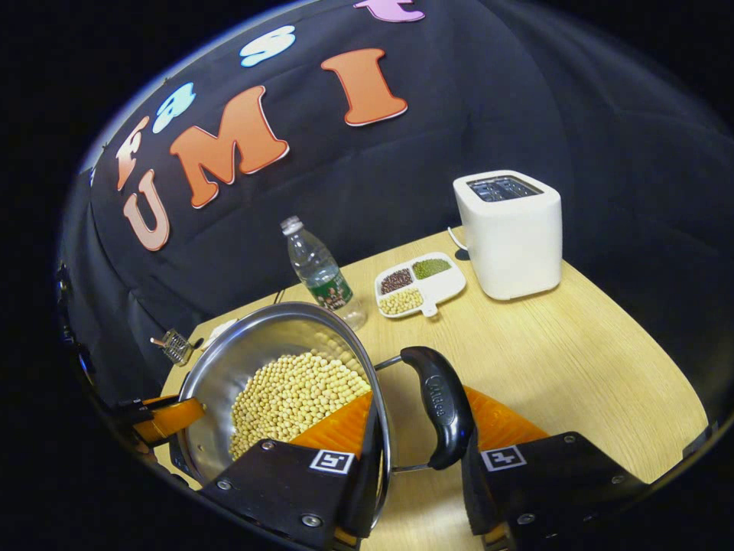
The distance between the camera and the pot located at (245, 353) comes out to twenty-four centimetres.
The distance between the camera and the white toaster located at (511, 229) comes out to twenty-four centimetres.
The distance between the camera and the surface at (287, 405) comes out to twenty centimetres.
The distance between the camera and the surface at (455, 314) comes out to thirty-three centimetres.
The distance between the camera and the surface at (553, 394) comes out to sixteen centimetres.
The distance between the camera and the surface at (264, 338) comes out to twenty-four centimetres.
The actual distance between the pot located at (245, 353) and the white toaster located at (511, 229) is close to thirty-four centimetres.
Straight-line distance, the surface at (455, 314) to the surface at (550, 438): twenty-nine centimetres.
